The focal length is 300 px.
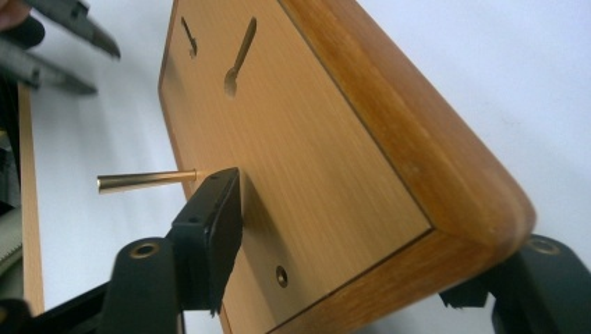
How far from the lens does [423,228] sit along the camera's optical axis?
0.05 m

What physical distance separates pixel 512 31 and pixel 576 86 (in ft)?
0.15

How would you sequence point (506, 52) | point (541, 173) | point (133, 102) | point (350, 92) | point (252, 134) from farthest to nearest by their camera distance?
point (133, 102) > point (506, 52) > point (541, 173) > point (252, 134) > point (350, 92)

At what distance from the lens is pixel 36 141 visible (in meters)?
0.22

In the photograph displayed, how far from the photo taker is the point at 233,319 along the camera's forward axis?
13.1 cm

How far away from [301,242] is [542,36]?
0.19m

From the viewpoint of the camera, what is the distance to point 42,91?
244 mm

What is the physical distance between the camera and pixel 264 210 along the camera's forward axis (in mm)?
90

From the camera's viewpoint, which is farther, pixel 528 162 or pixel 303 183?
pixel 528 162

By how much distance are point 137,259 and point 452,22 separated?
209mm

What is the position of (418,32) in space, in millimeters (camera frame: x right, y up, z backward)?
(77, 84, -188)

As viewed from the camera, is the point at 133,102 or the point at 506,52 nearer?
the point at 506,52

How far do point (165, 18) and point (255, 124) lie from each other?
0.700 feet

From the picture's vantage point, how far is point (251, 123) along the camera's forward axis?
0.09 metres

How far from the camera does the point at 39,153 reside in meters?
0.22

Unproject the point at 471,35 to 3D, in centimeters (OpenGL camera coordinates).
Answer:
(10.5, 7.8, -17.9)

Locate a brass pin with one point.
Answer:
(145, 181)

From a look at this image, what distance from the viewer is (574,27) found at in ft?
0.55
